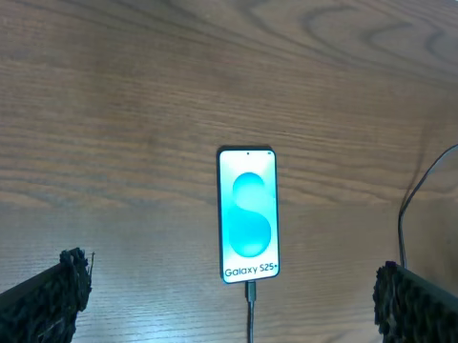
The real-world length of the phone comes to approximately 16 cm.
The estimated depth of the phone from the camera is 37 cm.
